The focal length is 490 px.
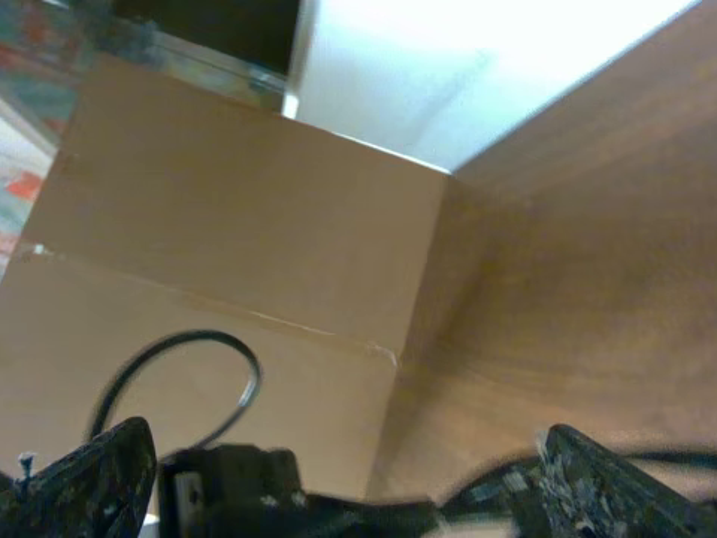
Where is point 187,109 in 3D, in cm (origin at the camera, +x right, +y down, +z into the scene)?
(-34.0, -31.6, 95.5)

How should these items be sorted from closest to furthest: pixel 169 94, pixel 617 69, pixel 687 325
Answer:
pixel 687 325 → pixel 617 69 → pixel 169 94

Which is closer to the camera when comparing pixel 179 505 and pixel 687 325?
pixel 179 505

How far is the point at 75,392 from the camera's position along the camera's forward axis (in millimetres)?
854

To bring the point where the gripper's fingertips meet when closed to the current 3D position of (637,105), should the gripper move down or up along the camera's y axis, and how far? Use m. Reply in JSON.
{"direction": "up", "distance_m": 0.210}

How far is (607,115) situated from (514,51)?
15.2 cm

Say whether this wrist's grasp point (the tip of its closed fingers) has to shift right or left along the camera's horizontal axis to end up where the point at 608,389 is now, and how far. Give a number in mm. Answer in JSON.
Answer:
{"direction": "right", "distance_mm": 229}

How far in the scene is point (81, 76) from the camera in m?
2.234

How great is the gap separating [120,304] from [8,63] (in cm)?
200.2

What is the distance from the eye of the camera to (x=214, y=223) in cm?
94.0

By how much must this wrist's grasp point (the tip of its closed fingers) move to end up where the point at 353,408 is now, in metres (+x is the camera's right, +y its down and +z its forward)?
(-0.009, 0.241, 0.865)

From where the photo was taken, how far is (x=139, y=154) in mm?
927

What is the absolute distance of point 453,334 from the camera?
2.625ft

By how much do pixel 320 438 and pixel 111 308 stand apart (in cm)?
46.3

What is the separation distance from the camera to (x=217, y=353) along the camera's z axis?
915 mm

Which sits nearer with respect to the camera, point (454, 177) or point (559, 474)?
point (559, 474)

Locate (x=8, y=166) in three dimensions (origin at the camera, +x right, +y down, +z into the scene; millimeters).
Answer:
(-1604, -469, 2178)

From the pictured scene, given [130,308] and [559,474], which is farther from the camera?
[130,308]

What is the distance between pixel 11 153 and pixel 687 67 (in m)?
2.486

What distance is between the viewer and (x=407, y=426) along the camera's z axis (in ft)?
2.844

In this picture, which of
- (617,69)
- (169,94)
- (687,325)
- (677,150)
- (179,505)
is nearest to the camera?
(179,505)

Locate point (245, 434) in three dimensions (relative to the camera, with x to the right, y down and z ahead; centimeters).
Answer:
(-21.3, 31.1, 91.0)

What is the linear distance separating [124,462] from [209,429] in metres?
0.890

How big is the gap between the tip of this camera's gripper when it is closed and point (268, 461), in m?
0.153

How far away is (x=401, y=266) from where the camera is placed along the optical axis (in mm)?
1009

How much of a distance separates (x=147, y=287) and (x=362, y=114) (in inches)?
20.36

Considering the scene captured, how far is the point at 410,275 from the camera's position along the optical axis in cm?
101.1
